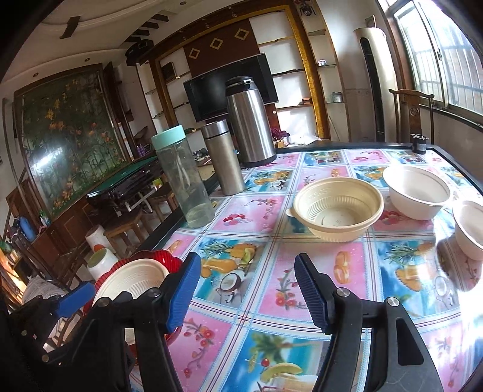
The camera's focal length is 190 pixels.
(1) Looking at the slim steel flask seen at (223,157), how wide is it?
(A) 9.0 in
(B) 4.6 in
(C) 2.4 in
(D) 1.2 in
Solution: C
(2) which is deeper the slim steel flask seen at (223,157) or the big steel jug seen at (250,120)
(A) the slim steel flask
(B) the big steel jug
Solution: B
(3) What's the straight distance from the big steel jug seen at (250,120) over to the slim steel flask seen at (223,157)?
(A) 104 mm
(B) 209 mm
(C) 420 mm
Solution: B
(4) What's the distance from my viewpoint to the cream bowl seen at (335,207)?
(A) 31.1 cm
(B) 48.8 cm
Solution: A
